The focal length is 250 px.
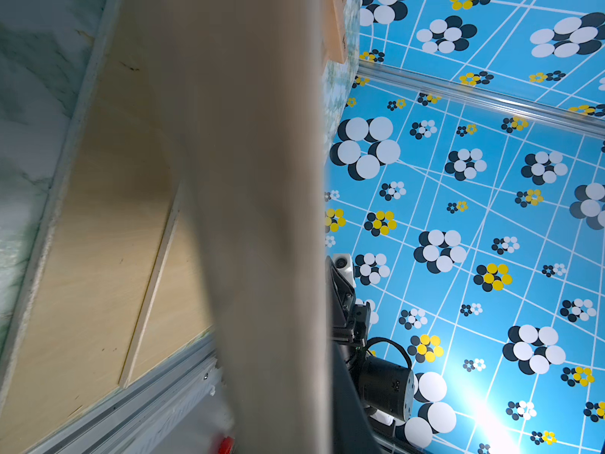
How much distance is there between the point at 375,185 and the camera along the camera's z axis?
2.772 ft

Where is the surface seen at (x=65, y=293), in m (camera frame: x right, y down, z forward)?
(-0.151, 0.039, 0.167)

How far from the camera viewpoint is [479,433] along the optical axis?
2.407 feet

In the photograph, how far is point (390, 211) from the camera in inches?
32.67

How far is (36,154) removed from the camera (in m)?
0.13

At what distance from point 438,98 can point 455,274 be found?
534 millimetres

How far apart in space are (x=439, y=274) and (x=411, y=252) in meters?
0.10

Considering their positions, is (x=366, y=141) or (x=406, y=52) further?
(x=366, y=141)

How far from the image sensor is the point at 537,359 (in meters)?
0.71

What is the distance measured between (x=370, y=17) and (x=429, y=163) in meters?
0.43

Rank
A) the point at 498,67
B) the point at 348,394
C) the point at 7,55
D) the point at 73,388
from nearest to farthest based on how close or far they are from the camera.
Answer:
the point at 348,394 → the point at 7,55 → the point at 73,388 → the point at 498,67

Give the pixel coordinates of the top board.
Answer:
(257, 197)

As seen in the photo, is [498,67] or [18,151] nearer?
[18,151]

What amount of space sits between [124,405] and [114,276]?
16.4cm

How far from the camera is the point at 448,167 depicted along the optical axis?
2.618 ft

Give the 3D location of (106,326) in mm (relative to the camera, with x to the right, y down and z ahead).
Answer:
(-154, 73, 207)

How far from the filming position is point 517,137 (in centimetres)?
75.7

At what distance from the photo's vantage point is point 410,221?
0.81 metres
